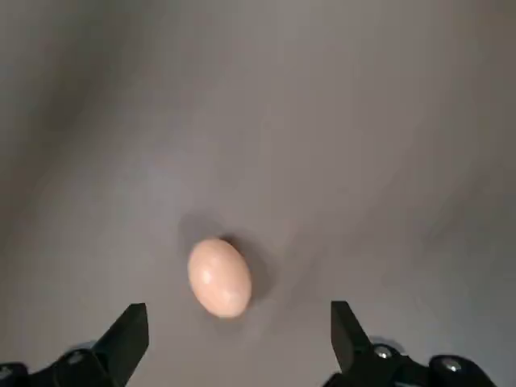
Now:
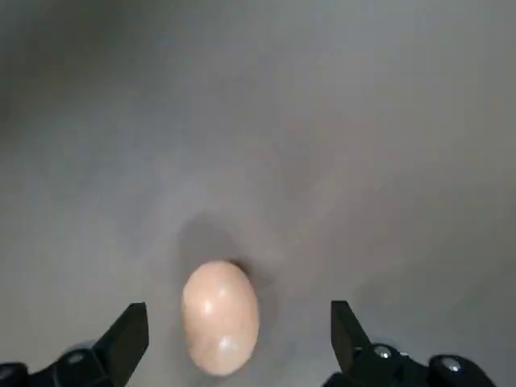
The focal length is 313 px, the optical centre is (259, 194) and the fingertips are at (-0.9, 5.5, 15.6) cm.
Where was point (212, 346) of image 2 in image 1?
[216, 297]
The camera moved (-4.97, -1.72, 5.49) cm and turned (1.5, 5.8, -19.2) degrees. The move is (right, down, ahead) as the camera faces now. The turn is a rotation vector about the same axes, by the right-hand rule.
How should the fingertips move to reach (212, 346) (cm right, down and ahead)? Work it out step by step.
Match in image 1: (216, 297)
Lens distortion: small
With the camera's turn undone = (216, 297) rotated by (-1.5, -5.8, 19.2) degrees = (149, 283)
Parallax in x = 149 - 212 = -63 px
Pixels from centre = 149 - 259 = -110 px
Depth = (focal length × move right - pixels from centre × move ahead) / parallax = (313 × (-4.97) - (-110) × 5.49) / (-63) = (-1555.61 - (-603.9)) / (-63) = -951.71 / (-63) = 15.1 cm
Right of the camera = (x - centre x) × depth / focal length = (212 - 259) × 15.1 / 313 = -2.3 cm
Down from the camera = (y - centre y) × depth / focal length = (346 - 194) × 15.1 / 313 = 7.3 cm
Offset = (right, down, depth) - fingertips = (-2.3, 7.3, 15.1) - (-0.9, 5.5, 15.6) = (-1.4, 1.8, -0.5) cm
If I closed now, would that point be between the fingertips? no
